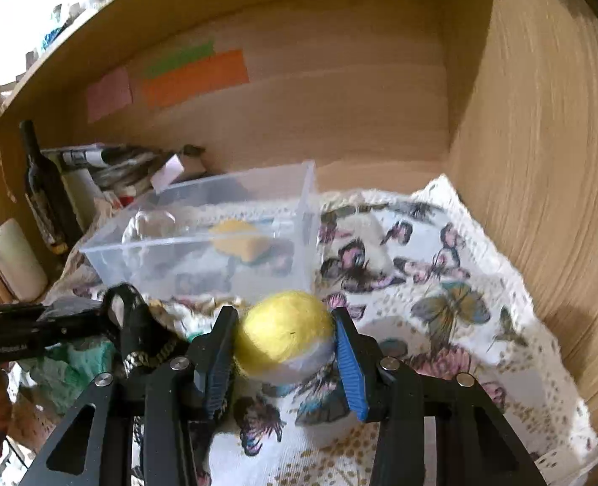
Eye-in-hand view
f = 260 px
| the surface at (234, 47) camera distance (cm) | 32.0 |
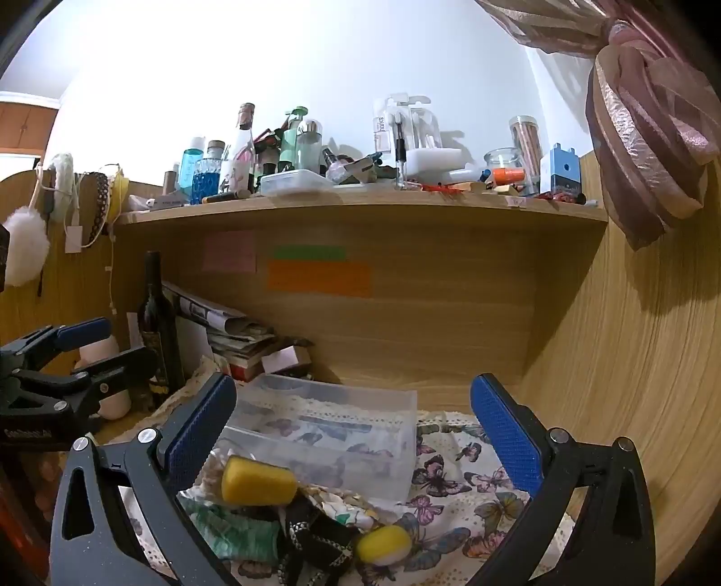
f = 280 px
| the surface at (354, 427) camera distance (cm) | 42.0 |
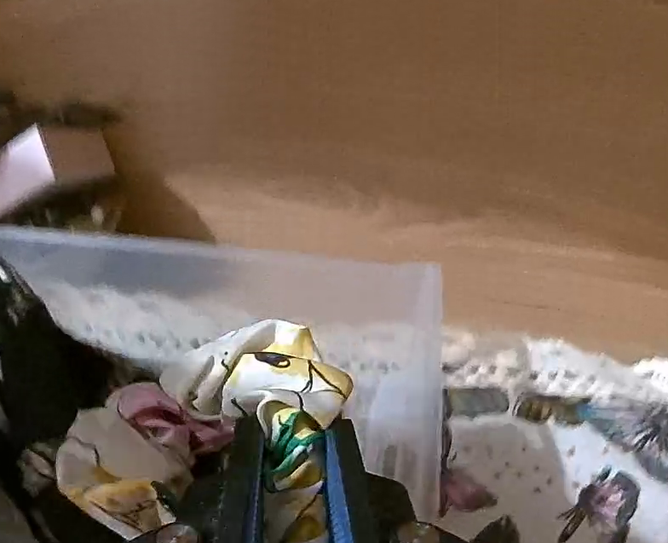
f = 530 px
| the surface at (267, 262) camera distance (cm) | 21.5 |
